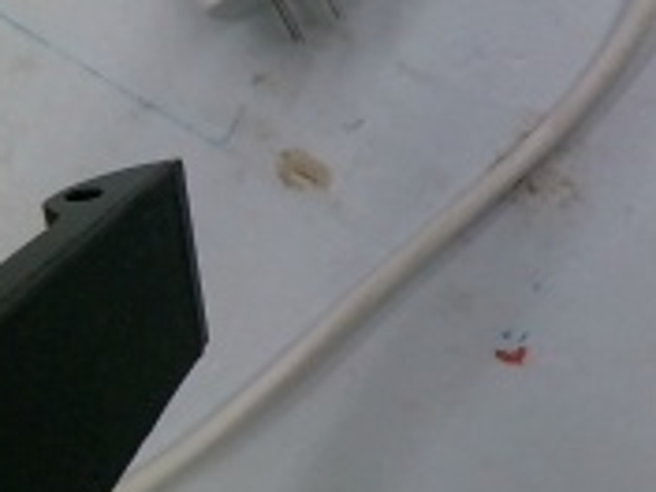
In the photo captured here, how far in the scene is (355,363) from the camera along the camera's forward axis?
0.782ft

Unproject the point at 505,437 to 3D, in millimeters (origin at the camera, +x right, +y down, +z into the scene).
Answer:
(51, 55, 231)

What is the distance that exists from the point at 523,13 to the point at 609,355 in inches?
3.91

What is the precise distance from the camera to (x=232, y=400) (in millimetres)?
248

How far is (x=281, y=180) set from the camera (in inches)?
9.31

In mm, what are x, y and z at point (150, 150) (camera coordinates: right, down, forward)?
(-48, -28, 244)

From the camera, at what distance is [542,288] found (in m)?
0.222

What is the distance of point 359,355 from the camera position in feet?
0.780

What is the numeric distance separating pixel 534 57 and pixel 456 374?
92mm

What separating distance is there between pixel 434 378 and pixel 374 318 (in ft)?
0.079

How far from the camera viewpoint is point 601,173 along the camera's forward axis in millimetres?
214

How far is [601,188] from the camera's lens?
0.214 metres

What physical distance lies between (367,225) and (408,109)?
35 mm

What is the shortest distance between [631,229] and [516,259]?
0.033m

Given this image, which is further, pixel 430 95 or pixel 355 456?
pixel 355 456

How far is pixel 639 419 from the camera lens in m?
0.221

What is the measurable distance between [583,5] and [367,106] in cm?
6.6

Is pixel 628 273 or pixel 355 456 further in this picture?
pixel 355 456

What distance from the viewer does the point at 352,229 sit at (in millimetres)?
233

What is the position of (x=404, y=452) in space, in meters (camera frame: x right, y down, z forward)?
(0.023, 0.059, 0.239)
